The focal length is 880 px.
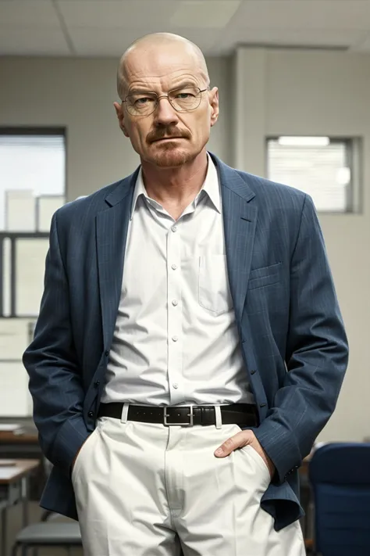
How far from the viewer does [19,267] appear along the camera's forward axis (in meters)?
6.75

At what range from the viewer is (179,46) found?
1.65 m

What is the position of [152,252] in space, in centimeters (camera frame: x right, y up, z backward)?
(-6, 5, -165)

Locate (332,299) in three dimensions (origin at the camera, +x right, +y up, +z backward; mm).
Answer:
(277, -41, -1647)

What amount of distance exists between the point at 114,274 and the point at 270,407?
0.38m

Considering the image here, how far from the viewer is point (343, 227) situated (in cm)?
670

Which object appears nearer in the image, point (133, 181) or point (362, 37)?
point (133, 181)

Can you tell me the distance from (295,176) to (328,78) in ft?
2.55

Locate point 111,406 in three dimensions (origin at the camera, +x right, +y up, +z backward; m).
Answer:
(-0.14, -0.23, -1.61)

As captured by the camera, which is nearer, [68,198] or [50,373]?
[50,373]

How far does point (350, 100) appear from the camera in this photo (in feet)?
22.1

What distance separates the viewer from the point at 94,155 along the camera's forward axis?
6.69 m

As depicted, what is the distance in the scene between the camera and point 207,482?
1525 millimetres

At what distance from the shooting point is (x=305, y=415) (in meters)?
1.58

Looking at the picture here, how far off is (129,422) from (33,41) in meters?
5.30

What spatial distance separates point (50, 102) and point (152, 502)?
5553 millimetres

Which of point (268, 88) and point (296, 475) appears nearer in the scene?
point (296, 475)

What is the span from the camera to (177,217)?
5.53 ft

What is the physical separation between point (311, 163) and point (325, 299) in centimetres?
529

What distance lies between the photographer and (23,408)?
6621 millimetres

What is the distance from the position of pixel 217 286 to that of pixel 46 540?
2.35 metres
